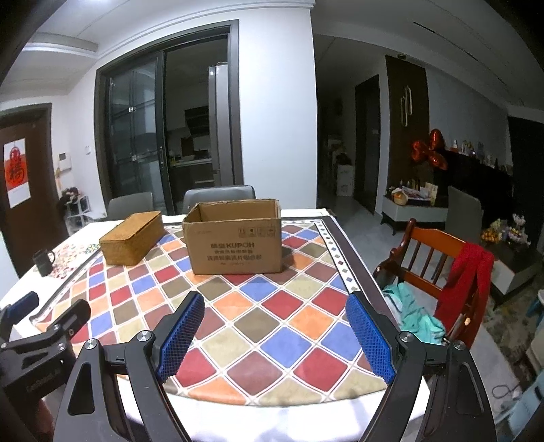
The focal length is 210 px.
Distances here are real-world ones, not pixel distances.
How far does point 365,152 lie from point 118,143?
135.22 inches

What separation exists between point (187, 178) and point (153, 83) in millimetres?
2281

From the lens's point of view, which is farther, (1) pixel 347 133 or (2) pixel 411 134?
(1) pixel 347 133

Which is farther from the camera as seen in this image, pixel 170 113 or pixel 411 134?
pixel 170 113

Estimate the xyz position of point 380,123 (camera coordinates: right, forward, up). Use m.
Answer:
(1.424, 2.298, 1.493)

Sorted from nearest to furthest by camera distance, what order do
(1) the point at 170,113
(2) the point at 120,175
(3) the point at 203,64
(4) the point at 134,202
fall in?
(4) the point at 134,202
(2) the point at 120,175
(3) the point at 203,64
(1) the point at 170,113

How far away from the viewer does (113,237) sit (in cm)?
53.1

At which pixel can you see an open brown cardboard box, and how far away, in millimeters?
(236, 243), 473 millimeters

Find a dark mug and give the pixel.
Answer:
(43, 262)

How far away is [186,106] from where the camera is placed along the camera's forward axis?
10.003ft

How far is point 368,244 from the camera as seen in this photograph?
2.078 metres

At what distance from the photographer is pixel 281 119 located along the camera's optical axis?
4.658 ft

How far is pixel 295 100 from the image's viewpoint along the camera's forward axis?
1.353 metres

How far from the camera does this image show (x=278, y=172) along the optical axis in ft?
5.263

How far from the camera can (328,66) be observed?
104.42 inches

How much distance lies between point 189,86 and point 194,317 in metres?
4.162

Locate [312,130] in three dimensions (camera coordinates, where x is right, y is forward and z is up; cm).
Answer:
(28.9, 146.0, 79.7)

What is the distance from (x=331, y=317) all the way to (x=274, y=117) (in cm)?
147.8

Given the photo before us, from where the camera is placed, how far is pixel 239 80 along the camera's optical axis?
1.274m

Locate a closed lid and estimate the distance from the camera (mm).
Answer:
(130, 226), 603 mm
